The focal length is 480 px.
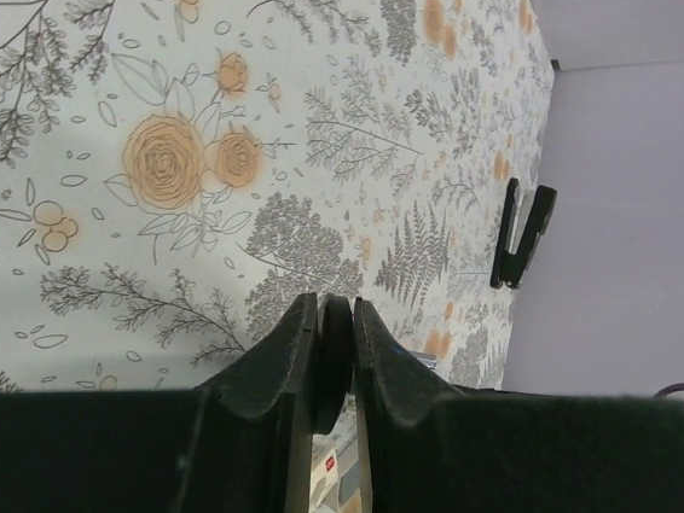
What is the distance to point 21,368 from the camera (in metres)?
0.159

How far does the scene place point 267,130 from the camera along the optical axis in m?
0.243

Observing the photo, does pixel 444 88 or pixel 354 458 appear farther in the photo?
pixel 444 88

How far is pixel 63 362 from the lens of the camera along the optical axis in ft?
0.563

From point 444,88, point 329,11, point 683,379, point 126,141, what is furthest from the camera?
point 683,379

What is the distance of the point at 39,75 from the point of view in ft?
0.495

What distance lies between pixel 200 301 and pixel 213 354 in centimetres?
3.0

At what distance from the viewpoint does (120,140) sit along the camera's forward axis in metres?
0.177

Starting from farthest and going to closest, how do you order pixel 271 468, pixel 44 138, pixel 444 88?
pixel 444 88
pixel 44 138
pixel 271 468

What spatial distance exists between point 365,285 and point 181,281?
0.551ft

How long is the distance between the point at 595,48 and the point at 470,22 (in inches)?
17.34

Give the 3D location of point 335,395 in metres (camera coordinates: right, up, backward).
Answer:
(-0.002, -0.036, -0.122)

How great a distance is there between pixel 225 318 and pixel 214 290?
0.69 inches

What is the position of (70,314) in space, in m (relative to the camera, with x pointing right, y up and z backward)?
(-0.099, -0.021, -0.171)

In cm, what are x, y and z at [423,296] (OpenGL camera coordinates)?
(7.8, -3.8, -45.3)

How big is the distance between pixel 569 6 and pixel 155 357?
74.4 centimetres

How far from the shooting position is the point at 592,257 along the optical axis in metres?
0.796

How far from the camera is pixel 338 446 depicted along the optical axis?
1.162 feet

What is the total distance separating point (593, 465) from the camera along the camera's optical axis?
3.1cm

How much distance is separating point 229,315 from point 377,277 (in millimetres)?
155

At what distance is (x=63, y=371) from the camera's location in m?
0.172

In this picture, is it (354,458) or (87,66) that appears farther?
(354,458)
